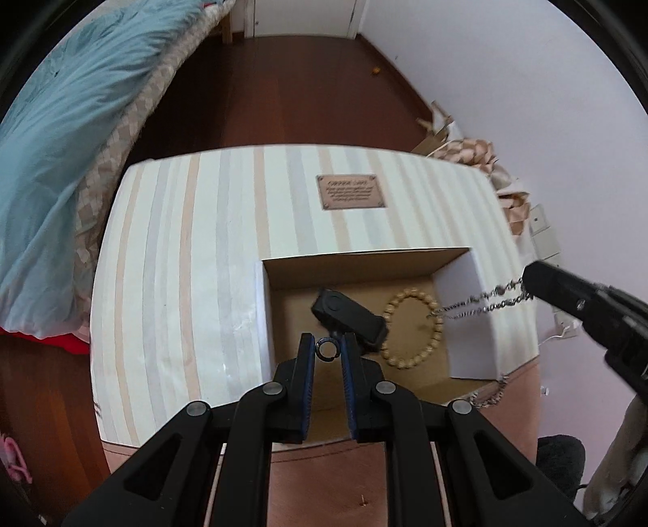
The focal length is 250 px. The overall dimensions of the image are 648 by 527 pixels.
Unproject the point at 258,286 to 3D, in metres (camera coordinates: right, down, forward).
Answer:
(-0.042, 0.007, 0.153)

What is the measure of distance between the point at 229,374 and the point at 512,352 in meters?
0.328

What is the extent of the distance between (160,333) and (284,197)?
189mm

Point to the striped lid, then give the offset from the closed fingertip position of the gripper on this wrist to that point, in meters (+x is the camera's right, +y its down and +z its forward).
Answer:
(194,259), offset (-0.129, -0.050, 0.091)

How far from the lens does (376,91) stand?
1.095 metres

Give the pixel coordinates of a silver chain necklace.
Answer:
(496, 306)

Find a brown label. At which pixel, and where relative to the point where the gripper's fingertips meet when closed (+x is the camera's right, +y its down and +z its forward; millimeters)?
(351, 191), offset (30, -130, 142)

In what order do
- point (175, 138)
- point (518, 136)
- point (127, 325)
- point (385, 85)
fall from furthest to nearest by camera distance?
point (385, 85), point (175, 138), point (518, 136), point (127, 325)

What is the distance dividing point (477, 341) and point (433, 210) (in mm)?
172

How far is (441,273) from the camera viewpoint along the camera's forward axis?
0.766 ft

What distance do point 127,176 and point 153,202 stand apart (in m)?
0.083

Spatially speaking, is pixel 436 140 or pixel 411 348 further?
pixel 436 140

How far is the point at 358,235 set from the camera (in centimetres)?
25.7

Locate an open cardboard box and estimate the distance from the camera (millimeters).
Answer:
[364, 266], 195 millimeters

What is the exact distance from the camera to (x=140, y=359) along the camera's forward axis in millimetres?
182

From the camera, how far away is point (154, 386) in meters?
0.177

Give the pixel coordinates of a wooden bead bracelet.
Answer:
[411,328]

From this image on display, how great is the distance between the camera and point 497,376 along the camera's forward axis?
0.157 m

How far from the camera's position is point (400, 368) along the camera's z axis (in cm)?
21.5

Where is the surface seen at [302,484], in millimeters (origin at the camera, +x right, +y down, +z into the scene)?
(-22, 195, 170)

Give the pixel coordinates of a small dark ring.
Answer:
(326, 348)

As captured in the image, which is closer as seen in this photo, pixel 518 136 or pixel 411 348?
pixel 411 348

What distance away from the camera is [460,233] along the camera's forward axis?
28.2 cm
